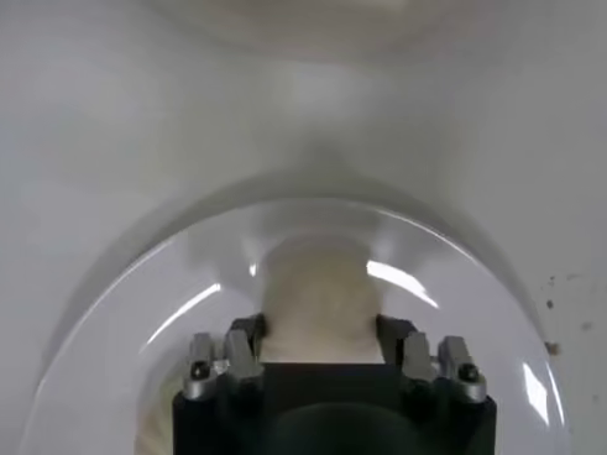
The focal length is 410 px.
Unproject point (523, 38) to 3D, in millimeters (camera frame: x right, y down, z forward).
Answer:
(151, -130, 278)

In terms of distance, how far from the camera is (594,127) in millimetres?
281

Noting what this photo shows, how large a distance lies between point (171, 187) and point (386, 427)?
18.4 centimetres

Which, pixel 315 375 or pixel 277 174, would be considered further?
pixel 277 174

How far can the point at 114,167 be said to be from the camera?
0.805ft

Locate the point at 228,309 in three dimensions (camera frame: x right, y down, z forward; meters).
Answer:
(-0.044, 0.048, 0.237)

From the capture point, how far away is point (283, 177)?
0.837 ft

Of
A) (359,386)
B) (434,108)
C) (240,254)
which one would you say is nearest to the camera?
(359,386)

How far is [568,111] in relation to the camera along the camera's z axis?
0.279 m

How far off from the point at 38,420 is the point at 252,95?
22.4 cm

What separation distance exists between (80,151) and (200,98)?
79 mm

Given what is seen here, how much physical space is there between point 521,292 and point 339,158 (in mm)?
151

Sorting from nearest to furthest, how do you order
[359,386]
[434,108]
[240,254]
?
1. [359,386]
2. [240,254]
3. [434,108]

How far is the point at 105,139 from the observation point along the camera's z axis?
0.246 meters

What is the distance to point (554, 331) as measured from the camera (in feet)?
0.891

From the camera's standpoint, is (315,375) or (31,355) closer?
(315,375)

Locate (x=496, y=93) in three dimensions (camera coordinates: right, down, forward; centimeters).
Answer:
(13.0, -9.1, 27.4)

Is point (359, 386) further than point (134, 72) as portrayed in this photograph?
No

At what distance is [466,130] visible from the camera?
27.0 centimetres

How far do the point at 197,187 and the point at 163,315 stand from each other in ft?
0.259

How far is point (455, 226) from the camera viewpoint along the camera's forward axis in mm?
266

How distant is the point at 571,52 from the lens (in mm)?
281

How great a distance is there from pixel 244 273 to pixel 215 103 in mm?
108
